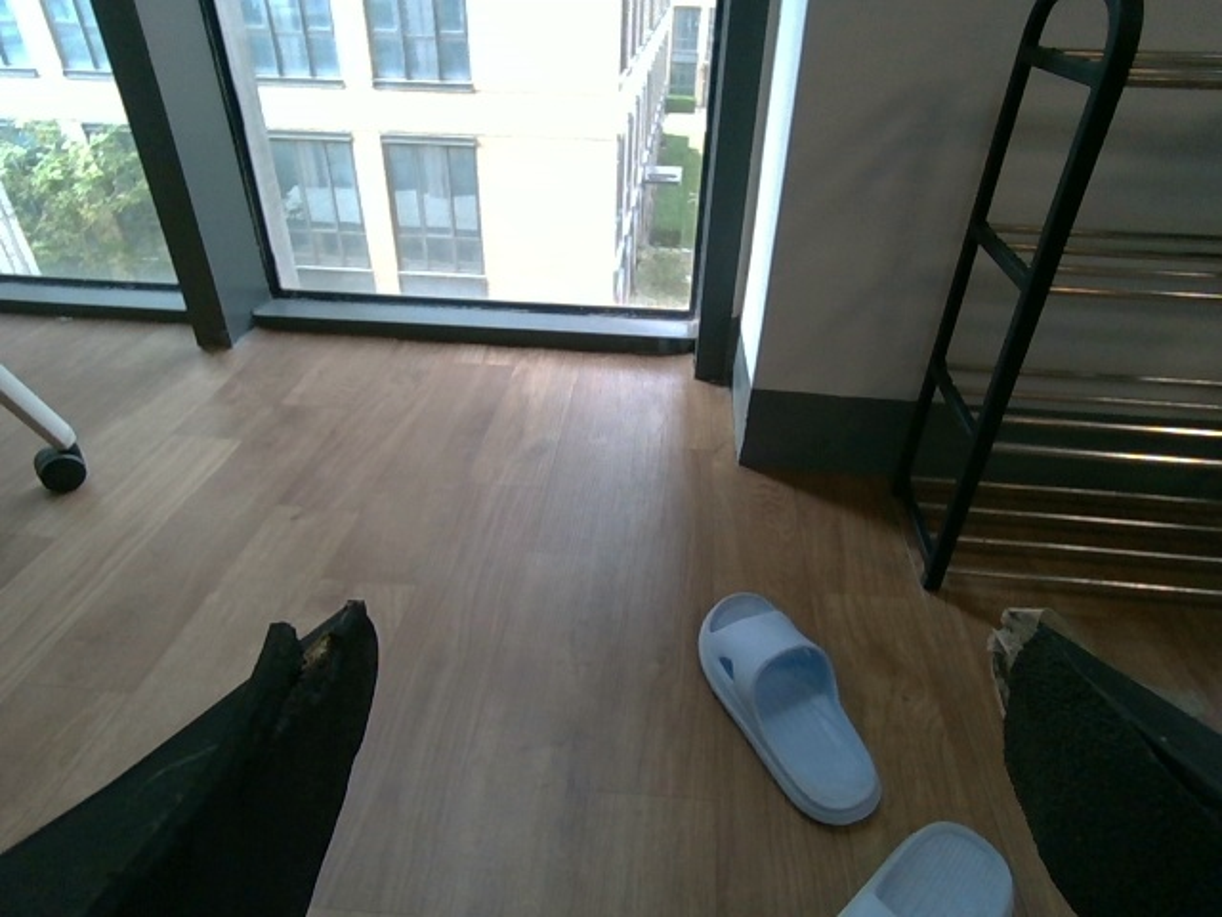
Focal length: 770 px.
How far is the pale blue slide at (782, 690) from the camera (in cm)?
71.0
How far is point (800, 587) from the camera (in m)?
0.856
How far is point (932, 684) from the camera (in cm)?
74.9
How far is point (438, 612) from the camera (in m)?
0.829
